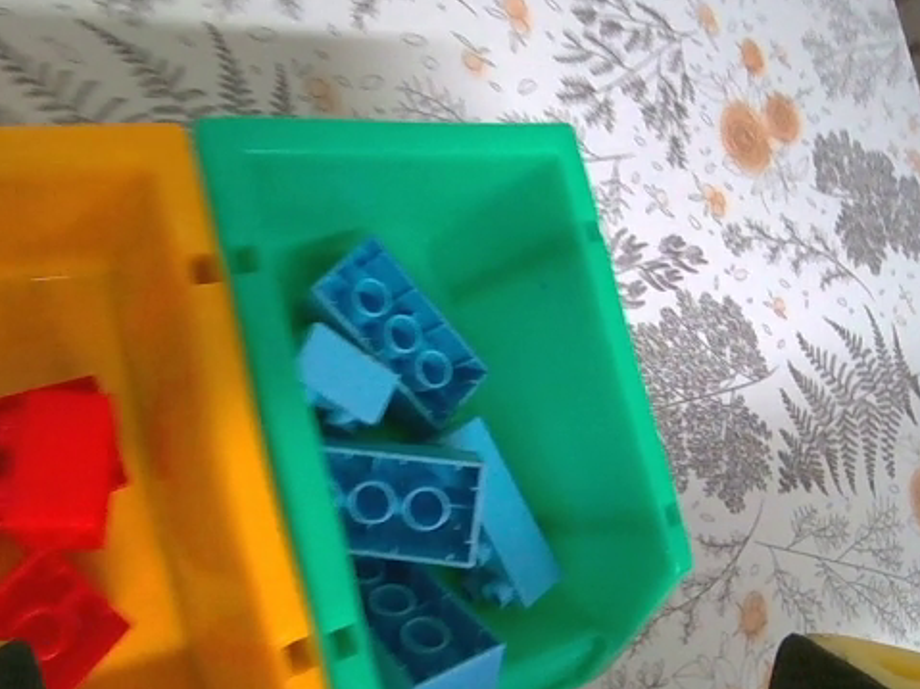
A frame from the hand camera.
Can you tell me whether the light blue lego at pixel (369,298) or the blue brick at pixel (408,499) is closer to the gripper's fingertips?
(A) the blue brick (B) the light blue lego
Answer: (A) the blue brick
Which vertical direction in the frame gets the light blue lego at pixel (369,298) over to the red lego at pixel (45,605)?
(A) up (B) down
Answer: (B) down
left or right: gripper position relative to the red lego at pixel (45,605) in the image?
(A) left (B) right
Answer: (B) right
